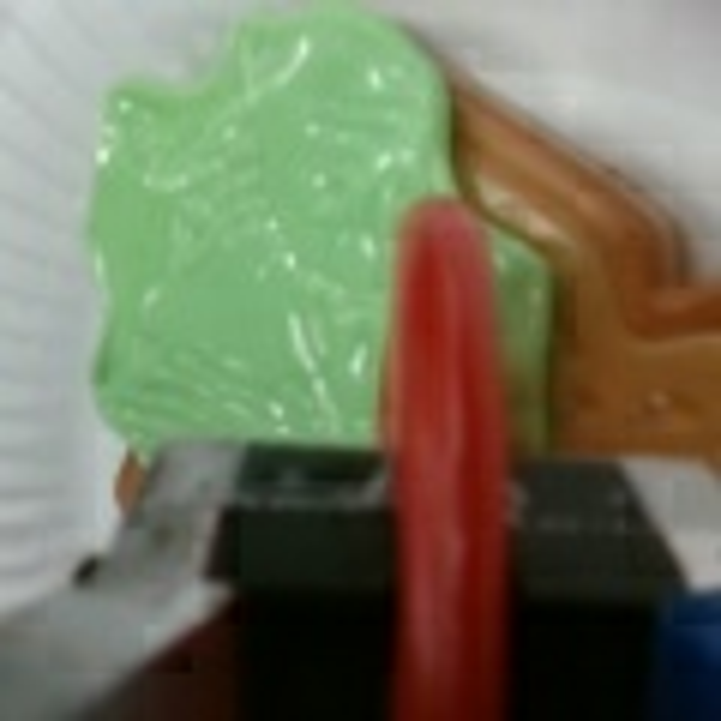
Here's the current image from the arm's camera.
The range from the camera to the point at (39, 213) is 5.8 in.
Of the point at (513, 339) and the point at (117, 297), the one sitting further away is the point at (117, 297).
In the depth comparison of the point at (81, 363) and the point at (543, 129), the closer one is the point at (543, 129).
